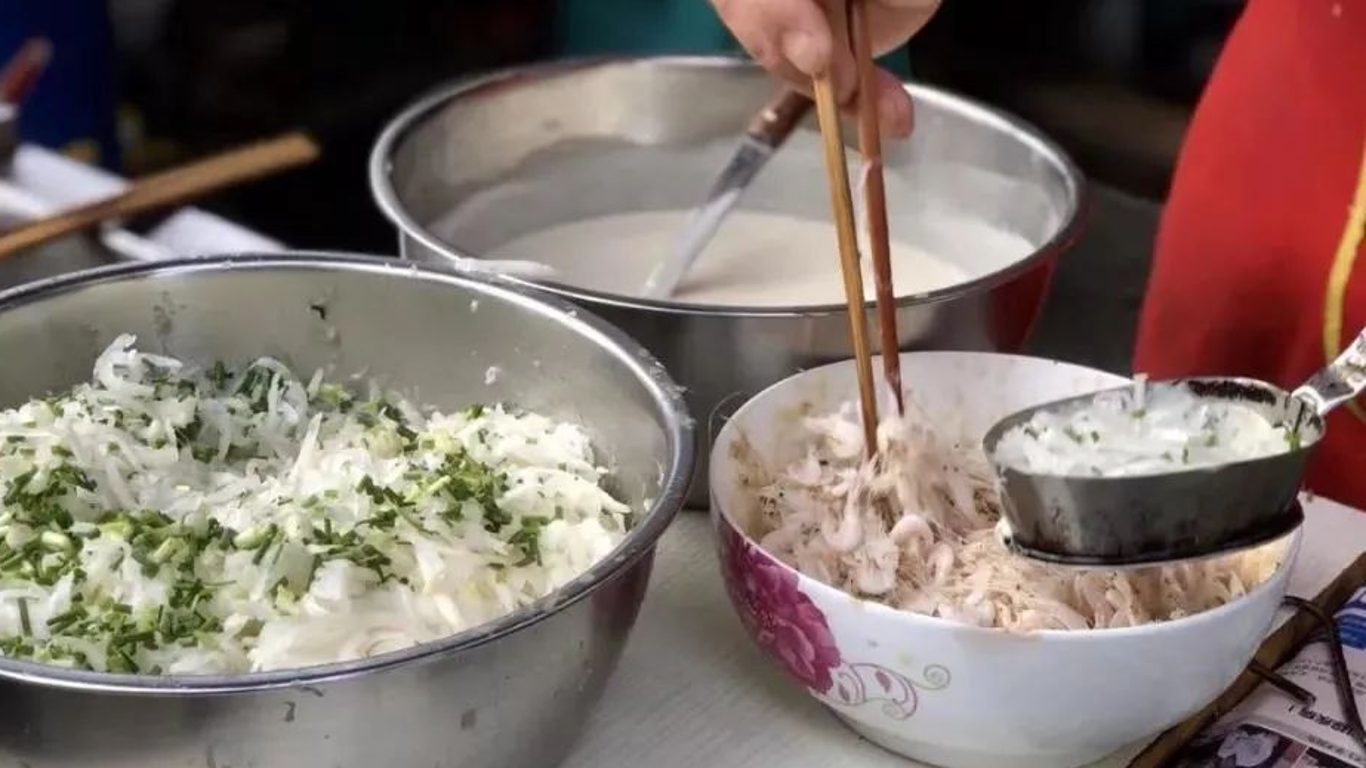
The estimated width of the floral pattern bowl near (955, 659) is 0.192m.
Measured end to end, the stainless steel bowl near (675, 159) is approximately 0.343m.
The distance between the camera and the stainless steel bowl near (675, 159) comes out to 1.362m.
